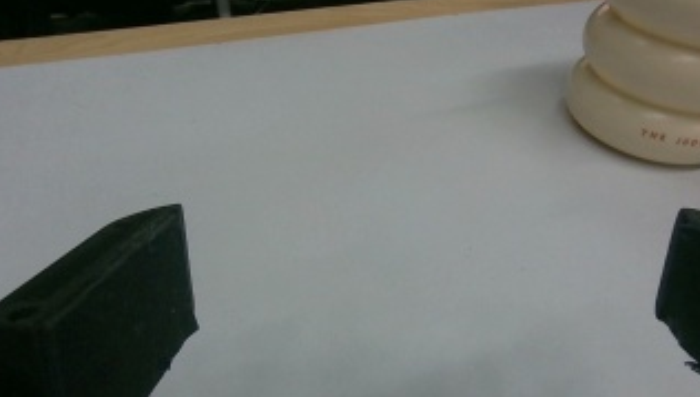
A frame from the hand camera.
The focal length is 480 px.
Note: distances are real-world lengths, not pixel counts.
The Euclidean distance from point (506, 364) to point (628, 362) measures 46 millimetres.
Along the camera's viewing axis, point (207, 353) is 171 millimetres out.
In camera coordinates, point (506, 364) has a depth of 168 millimetres.
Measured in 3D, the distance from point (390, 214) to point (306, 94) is 119 millimetres.
